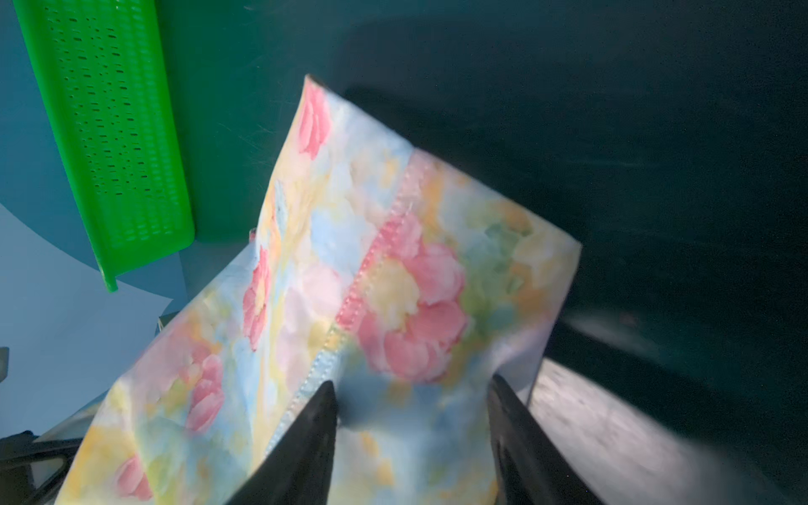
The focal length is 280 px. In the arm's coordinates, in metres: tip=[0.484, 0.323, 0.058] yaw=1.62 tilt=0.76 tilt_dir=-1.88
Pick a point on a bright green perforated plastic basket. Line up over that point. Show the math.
Bright green perforated plastic basket: pixel (118, 130)
Spot straight below the gripper: (402, 395)
Offset right in the picture ~ -0.371 m
Offset up in the picture ~ 0.103 m
Picture right, in the arm's axes = (cos(yaw), sin(yaw)) = (cos(1.62), sin(1.62)) = (-0.049, 0.999)
Picture up, in the arm's axes = (-sin(yaw), cos(yaw)) = (-0.999, -0.049)
Move = offset right * picture right + offset up * picture up = -0.371 * (-0.049, 0.999) + 0.103 * (-0.999, -0.049) = (-0.085, -0.376) m
Goal = tip + move = (0.484, 0.323) + (-0.085, -0.376) = (0.399, -0.053) m
Length of the move = sqrt((-0.085)**2 + (-0.376)**2) = 0.385 m
Lined up already (within 0.02 m)? 0.385 >= 0.02, so no
